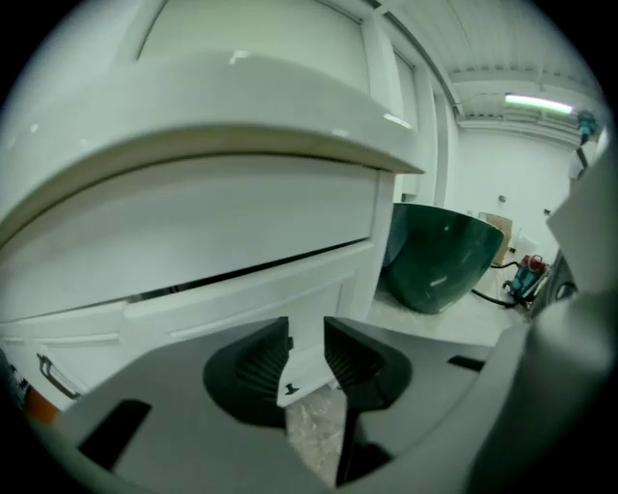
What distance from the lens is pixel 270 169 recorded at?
10.7 cm

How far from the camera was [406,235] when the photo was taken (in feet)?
2.068

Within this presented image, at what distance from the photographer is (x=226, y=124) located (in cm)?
6.6

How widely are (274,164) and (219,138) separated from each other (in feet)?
0.151

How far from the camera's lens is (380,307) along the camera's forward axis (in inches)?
33.92

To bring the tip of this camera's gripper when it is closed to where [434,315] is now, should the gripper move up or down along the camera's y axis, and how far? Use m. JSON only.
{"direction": "down", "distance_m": 0.400}

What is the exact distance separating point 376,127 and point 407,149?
0.055 meters

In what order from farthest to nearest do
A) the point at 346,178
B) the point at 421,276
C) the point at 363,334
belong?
the point at 421,276 > the point at 346,178 > the point at 363,334

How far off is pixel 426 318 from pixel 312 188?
1.089 m

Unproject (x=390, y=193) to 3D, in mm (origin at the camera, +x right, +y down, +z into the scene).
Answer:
(120, -78, 189)

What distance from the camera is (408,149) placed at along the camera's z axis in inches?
5.22

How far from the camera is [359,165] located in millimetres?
142

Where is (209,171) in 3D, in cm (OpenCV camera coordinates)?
(-7.2, -5.5, 8.7)

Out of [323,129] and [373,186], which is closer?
[323,129]

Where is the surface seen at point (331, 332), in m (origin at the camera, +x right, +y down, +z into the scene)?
(0.015, 0.056, 0.086)

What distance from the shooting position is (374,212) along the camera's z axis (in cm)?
17.2

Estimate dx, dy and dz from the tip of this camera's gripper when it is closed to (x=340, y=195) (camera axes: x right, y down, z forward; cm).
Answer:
(2.4, -10.5, 2.9)

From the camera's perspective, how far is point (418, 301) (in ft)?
2.399

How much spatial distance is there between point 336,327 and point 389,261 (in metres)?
0.860

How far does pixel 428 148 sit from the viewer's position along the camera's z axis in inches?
47.69

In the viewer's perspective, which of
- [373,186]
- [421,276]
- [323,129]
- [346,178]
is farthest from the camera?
[421,276]

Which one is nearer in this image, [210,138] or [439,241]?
[210,138]

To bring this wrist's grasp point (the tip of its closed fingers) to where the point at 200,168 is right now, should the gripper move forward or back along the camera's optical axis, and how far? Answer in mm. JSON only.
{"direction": "back", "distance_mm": 27}

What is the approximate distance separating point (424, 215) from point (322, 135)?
580 mm

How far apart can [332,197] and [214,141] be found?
10.8cm

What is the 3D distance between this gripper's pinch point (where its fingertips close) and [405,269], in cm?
82.4

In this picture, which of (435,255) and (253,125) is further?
(435,255)
